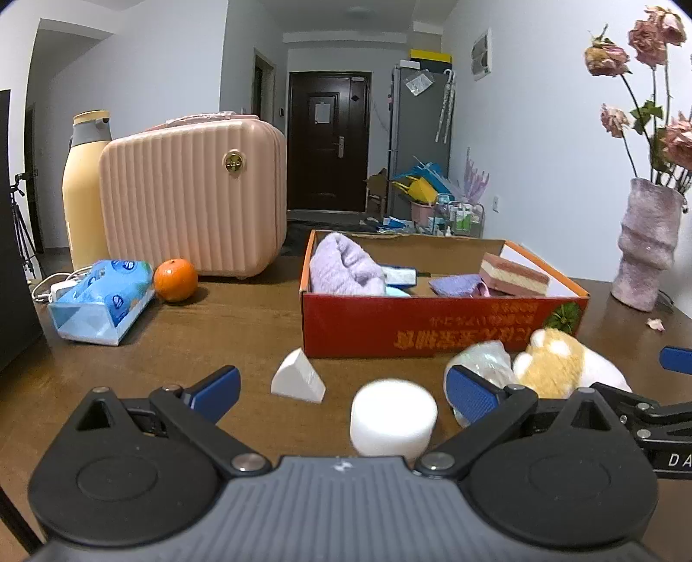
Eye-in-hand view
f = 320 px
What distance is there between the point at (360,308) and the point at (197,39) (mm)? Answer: Looks like 3003 mm.
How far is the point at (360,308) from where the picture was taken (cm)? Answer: Roughly 28.5 cm.
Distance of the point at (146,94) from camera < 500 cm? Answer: Yes
